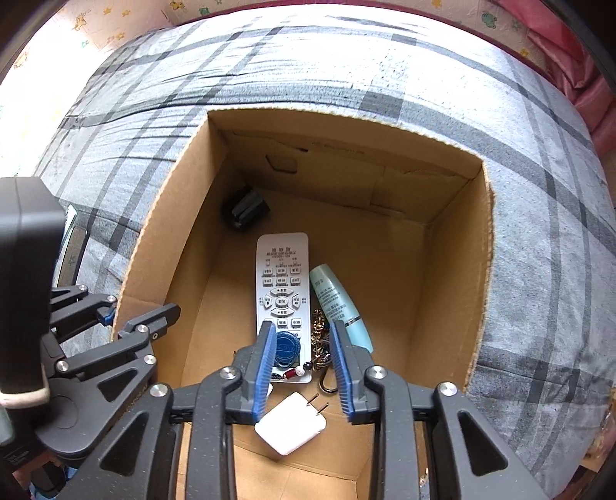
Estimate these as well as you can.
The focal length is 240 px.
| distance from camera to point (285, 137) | 7 inches. |
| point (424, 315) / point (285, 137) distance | 7 inches. |
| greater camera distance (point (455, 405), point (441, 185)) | Point (441, 185). |
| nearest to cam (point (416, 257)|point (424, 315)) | Point (424, 315). |
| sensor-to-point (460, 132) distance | 9 inches. |
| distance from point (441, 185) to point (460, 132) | 7 inches. |
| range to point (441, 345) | 5 inches. |
